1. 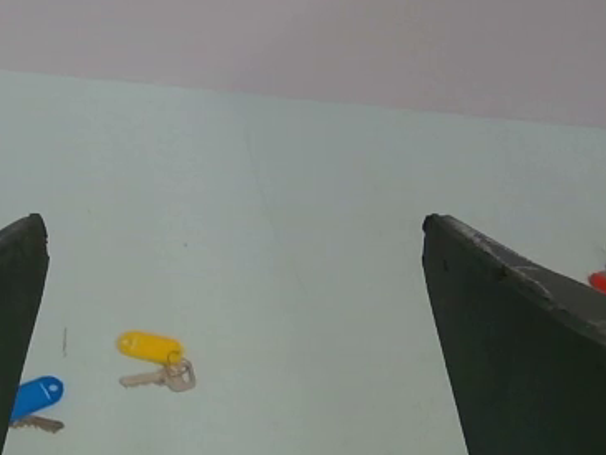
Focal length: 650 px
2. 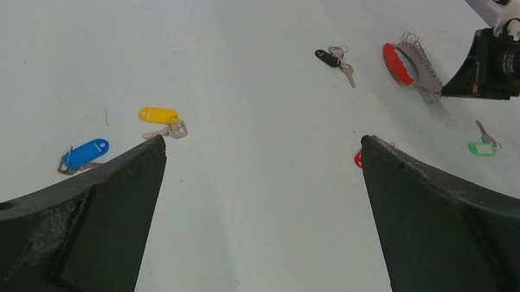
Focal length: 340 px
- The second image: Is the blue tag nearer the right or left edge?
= left
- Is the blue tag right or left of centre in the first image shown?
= left
